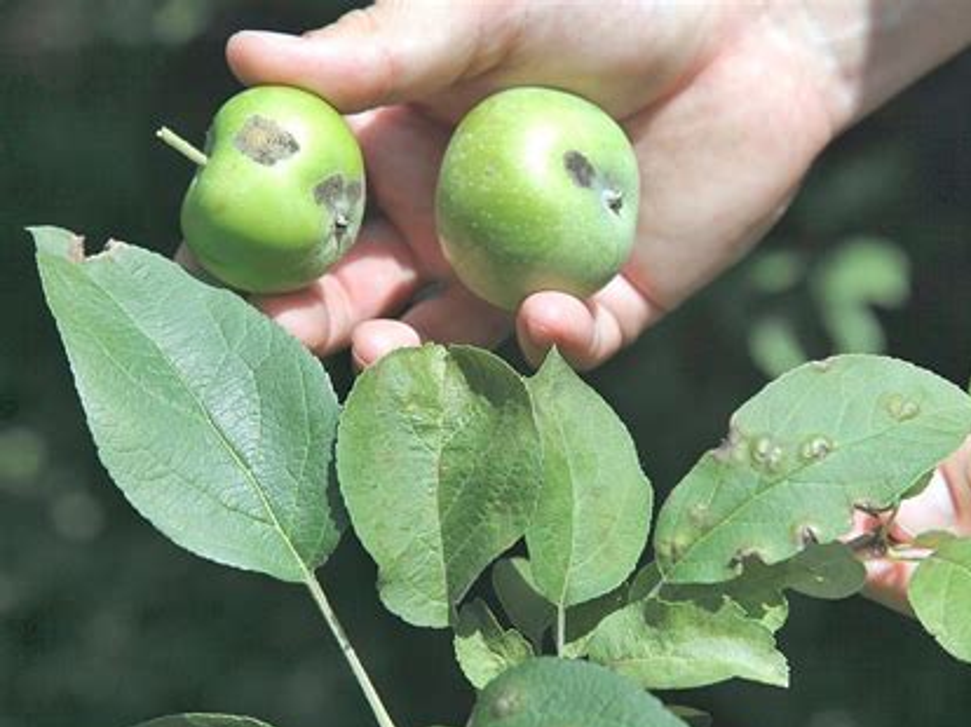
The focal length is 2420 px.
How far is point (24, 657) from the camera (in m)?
0.70
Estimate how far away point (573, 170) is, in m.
0.54
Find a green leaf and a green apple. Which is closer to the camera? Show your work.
Green leaf: at (198, 406), depth ≈ 42.2 cm
Green apple: at (535, 195), depth ≈ 53.8 cm
Comparison: 42.2 < 53.8
Closer to the camera: green leaf
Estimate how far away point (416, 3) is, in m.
0.56
